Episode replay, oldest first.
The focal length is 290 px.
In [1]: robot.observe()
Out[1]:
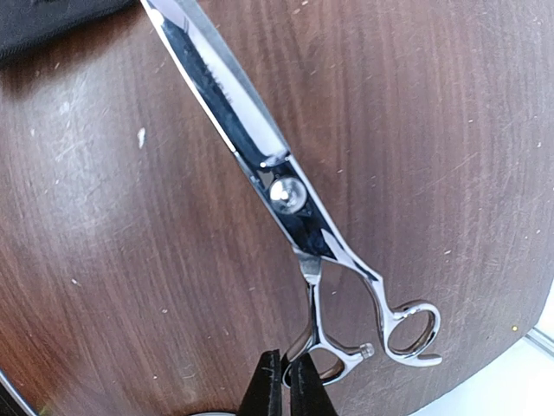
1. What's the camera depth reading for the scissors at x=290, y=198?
7cm.
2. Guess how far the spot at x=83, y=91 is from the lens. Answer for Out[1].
About 12cm.
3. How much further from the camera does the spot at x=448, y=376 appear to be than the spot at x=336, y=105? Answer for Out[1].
The spot at x=448, y=376 sits 13cm further back.
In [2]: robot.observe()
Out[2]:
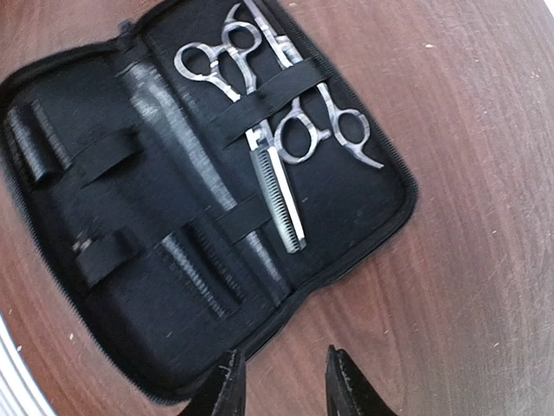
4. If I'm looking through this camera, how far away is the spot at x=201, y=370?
Depth: 14cm.
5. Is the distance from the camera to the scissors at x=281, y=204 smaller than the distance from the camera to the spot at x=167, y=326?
No.
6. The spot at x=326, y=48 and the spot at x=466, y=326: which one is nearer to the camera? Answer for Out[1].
Looks like the spot at x=326, y=48.
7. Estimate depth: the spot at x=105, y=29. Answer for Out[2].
Somewhere near 17cm.
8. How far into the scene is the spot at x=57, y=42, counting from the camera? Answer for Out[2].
Roughly 16cm from the viewpoint.
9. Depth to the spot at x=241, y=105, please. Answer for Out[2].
Maybe 16cm.
